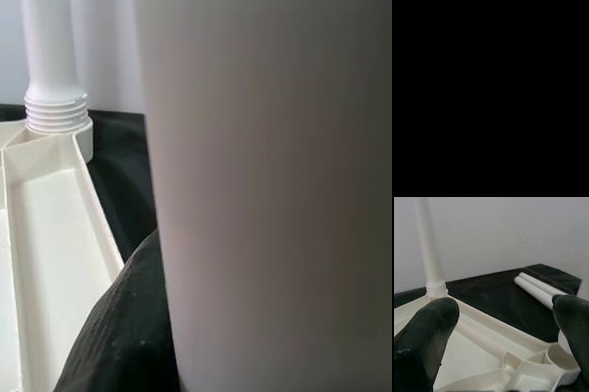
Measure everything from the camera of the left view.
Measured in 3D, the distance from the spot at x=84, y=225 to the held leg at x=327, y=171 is 341mm.
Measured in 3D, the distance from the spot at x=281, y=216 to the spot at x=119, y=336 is 29mm.
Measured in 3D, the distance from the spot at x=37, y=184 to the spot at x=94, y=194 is 97mm.
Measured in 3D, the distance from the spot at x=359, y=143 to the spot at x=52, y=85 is 419mm.
